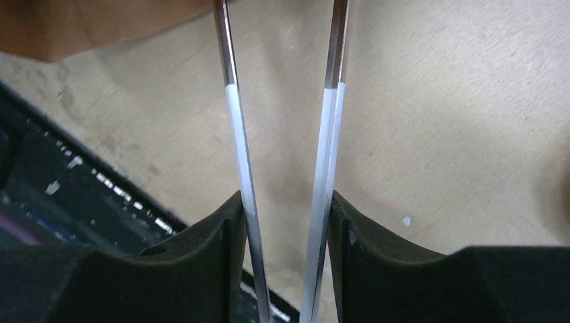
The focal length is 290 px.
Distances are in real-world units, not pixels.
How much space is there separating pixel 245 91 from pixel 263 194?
63 mm

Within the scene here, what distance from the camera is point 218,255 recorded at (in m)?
0.085

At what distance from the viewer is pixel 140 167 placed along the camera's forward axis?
7.59 inches

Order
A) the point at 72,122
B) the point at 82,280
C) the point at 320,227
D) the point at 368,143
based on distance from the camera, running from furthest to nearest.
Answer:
the point at 72,122, the point at 368,143, the point at 320,227, the point at 82,280

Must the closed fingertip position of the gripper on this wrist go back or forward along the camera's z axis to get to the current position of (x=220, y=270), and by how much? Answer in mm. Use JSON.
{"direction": "back", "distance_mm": 63}

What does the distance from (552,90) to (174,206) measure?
22.5 centimetres

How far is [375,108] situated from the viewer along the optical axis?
15.8cm

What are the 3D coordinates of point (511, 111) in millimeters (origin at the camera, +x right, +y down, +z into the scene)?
(113, -28, 147)

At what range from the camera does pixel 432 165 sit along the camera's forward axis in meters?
0.160

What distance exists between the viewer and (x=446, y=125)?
154 millimetres

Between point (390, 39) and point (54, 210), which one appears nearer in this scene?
point (390, 39)

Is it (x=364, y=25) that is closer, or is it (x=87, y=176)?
(x=364, y=25)

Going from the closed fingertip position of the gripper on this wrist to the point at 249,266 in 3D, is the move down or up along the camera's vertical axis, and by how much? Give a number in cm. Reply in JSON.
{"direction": "down", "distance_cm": 5.3}

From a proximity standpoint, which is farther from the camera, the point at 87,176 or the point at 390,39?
the point at 87,176

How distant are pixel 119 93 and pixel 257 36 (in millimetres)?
96

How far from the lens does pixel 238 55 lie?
0.163 m

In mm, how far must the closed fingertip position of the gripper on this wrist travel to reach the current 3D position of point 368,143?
55

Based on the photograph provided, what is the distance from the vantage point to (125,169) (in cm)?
19.5

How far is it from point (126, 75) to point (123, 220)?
3.90 inches

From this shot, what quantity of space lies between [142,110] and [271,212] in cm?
10.4

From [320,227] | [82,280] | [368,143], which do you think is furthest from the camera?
[368,143]

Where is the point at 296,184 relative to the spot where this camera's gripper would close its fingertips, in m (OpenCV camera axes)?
(0.005, -0.005, 0.027)

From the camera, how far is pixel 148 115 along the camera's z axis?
7.17 inches

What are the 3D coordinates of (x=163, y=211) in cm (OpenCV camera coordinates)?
(-8.8, 3.2, 19.9)

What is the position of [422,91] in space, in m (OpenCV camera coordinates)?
(0.069, -0.039, 0.152)

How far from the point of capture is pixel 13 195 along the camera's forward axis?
211mm
